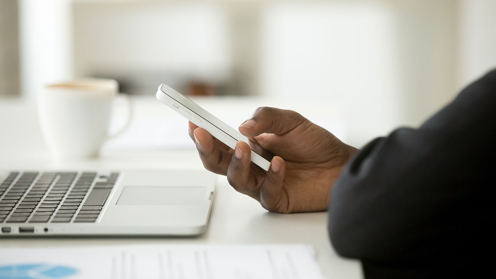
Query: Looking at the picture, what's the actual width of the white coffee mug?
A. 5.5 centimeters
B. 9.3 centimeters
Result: B.
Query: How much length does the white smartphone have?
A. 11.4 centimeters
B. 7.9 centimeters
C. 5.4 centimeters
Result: A.
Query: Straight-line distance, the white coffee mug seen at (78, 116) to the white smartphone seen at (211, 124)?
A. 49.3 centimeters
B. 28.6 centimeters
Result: B.
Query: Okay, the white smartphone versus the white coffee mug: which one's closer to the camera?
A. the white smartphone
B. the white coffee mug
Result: A.
